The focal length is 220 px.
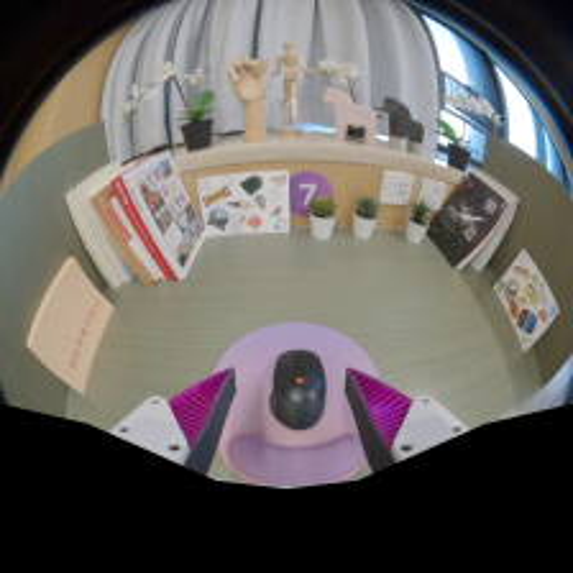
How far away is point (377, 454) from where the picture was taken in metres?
0.067

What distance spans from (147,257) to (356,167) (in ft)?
1.604

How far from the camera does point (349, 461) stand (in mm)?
187

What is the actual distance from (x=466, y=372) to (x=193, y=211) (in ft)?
2.160

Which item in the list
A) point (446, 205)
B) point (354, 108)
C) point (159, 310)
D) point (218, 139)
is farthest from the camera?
point (218, 139)

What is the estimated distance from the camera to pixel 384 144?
50.1 cm

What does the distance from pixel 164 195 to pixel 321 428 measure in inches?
18.72

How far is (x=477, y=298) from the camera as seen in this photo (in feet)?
1.216

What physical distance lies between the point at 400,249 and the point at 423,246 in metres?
0.083

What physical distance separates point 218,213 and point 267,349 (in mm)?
349

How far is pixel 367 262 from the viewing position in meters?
0.453

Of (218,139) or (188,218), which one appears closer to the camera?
(188,218)

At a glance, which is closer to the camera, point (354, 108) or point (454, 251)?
point (354, 108)

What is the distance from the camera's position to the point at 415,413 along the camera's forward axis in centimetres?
7.8

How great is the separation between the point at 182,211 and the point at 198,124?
0.222 metres

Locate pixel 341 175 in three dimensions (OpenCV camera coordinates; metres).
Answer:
(0.124, -0.252, 0.457)

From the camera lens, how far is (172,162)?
399mm

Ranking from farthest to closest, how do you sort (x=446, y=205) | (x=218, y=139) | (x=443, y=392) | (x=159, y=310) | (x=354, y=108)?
(x=218, y=139)
(x=446, y=205)
(x=354, y=108)
(x=159, y=310)
(x=443, y=392)

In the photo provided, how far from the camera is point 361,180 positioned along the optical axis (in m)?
0.462

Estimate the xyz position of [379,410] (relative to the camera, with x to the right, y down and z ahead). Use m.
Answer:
(0.047, 0.063, 0.093)

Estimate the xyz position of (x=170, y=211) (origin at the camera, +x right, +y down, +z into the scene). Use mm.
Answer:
(-234, -150, 388)

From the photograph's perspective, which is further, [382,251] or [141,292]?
[382,251]

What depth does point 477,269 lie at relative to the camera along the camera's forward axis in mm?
434
